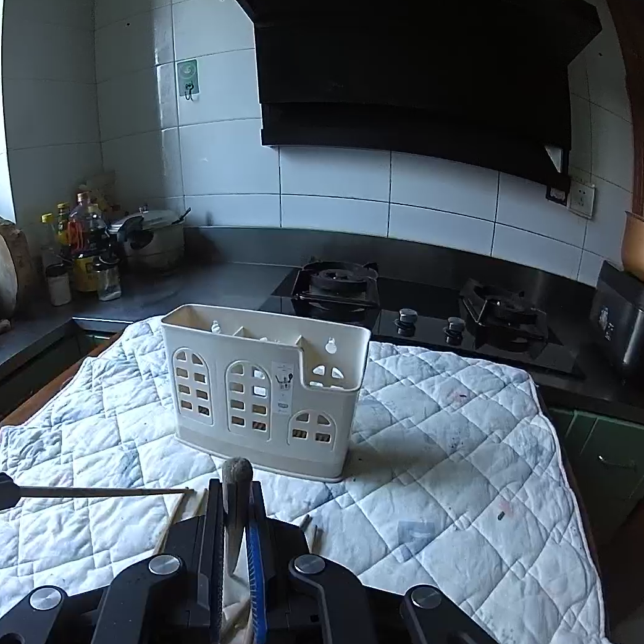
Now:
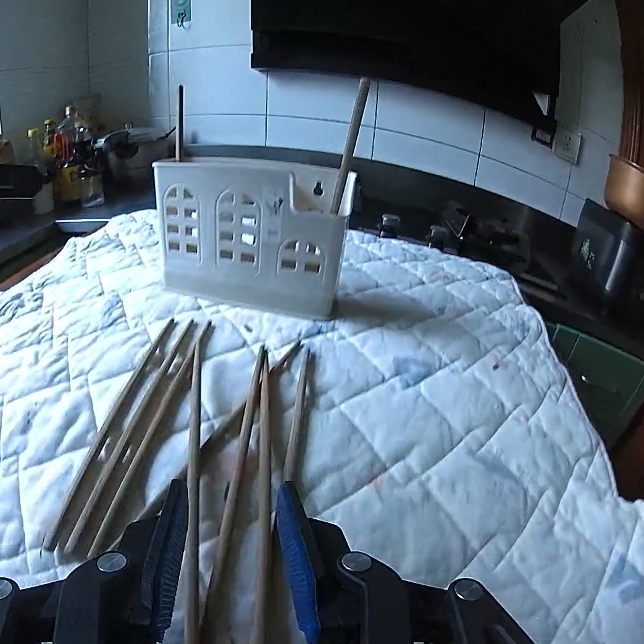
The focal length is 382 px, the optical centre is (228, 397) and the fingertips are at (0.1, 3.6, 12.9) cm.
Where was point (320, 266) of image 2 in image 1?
[331, 437]
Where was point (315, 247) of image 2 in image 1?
[326, 419]
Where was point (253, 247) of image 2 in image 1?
[264, 416]
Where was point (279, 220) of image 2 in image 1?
[289, 394]
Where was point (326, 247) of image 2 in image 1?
[338, 417]
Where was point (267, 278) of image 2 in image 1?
[278, 445]
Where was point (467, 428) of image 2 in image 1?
[461, 598]
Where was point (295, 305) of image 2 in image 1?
[306, 469]
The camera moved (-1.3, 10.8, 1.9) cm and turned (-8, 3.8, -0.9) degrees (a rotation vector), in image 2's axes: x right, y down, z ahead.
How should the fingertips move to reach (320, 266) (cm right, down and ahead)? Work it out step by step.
Same point in image 1: (331, 437)
Lens distortion: too large to triangulate
Estimated depth ≈ 32.4 cm
Right of the camera ≈ 8.3 cm
Down from the camera ≈ -11.9 cm
From the fingertips = (right, down, depth) − fingertips = (8.3, -11.9, 32.4) − (0.1, 3.6, 12.9) = (8.2, -15.5, 19.5) cm
Would closing now pinch that exact spot? no
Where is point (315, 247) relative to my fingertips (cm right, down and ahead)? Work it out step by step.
Same point in image 1: (326, 419)
Lens distortion: too large to triangulate
Estimated depth ≈ 31.7 cm
Right of the camera ≈ 7.8 cm
Down from the camera ≈ -13.5 cm
From the fingertips = (right, down, depth) − fingertips = (7.8, -13.5, 31.7) − (0.1, 3.6, 12.9) = (7.7, -17.1, 18.8) cm
Would closing now pinch that exact spot? no
